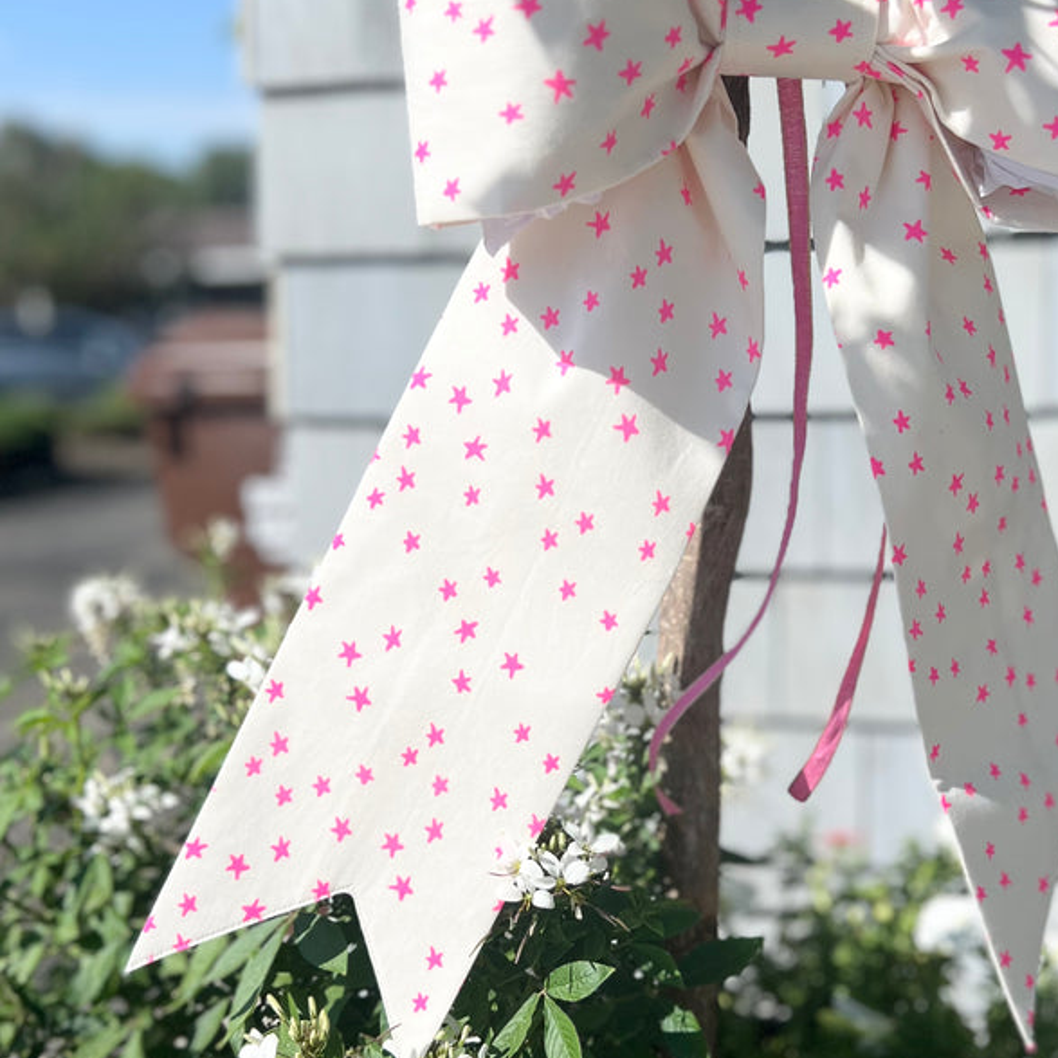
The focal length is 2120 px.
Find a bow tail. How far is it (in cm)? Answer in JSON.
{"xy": [492, 577], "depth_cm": 85.9}
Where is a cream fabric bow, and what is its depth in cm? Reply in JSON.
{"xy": [669, 352], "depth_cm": 85.5}
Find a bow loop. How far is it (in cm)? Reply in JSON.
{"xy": [539, 6], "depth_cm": 78.5}
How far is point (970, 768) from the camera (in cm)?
90.2
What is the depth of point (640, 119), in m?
0.825
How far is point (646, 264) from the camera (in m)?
0.853
